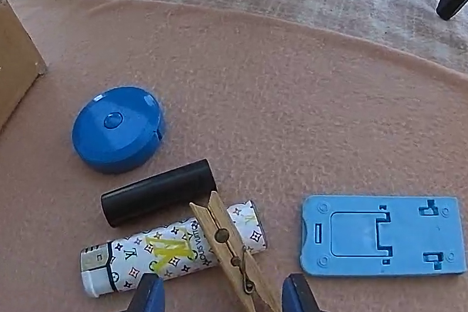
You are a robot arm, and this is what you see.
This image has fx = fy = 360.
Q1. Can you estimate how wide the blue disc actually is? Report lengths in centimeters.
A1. 4.9 centimeters

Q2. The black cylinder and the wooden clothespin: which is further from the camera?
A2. The black cylinder

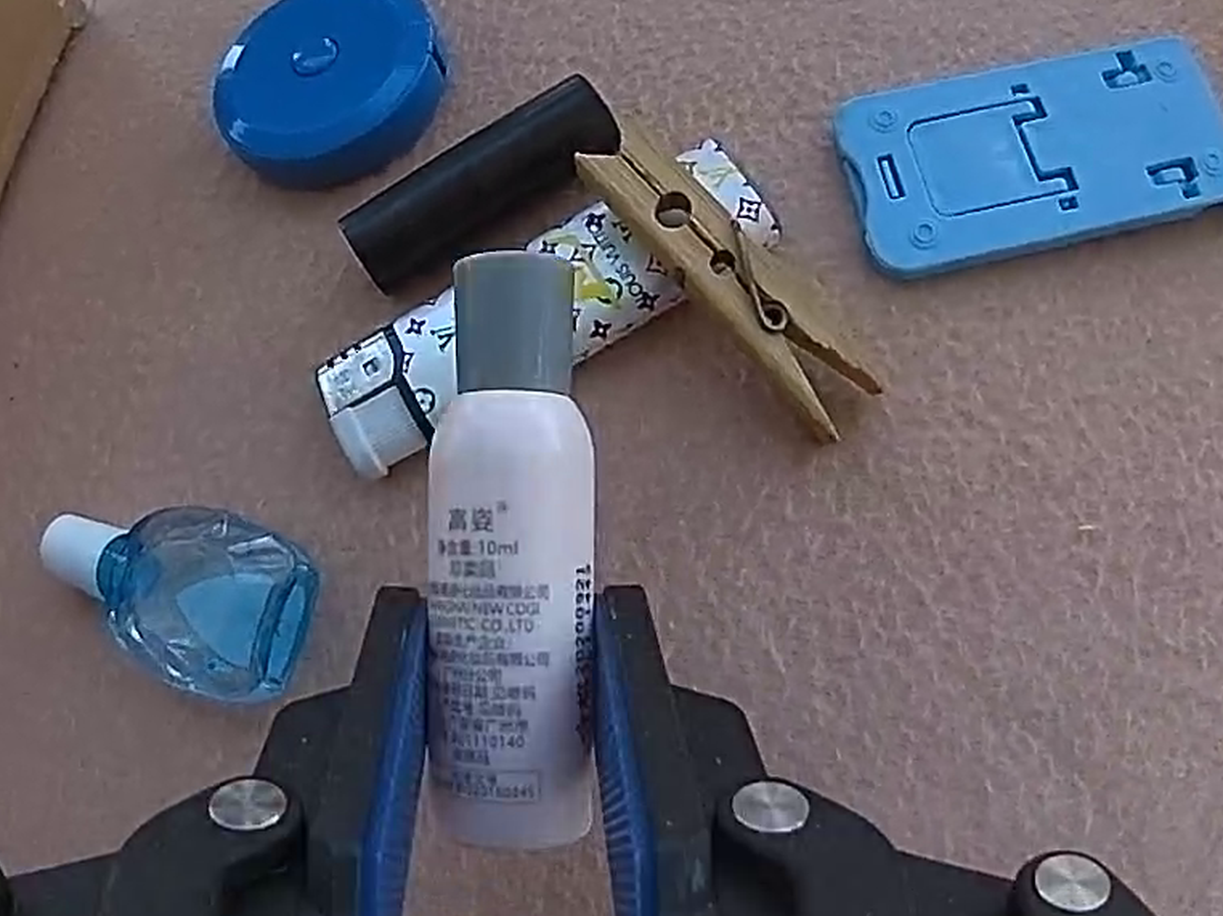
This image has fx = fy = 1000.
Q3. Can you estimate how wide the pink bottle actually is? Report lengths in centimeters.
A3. 1.9 centimeters

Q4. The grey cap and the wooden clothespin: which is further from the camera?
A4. The wooden clothespin

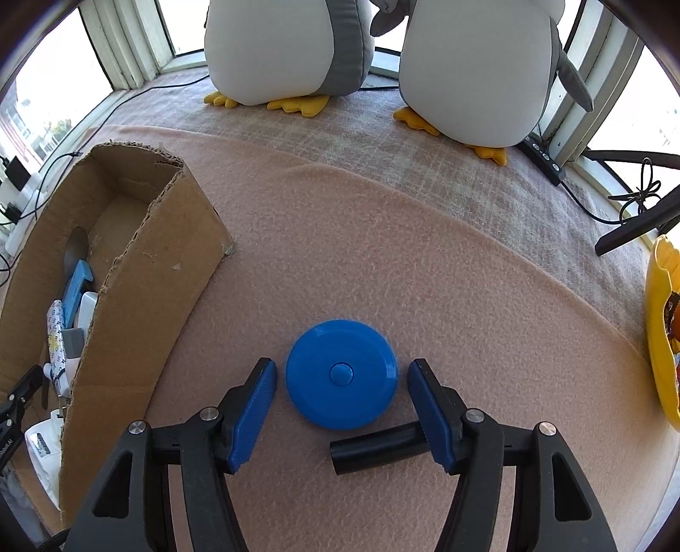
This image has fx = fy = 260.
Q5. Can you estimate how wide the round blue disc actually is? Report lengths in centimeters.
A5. 4.9 centimeters

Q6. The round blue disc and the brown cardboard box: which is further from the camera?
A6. The round blue disc

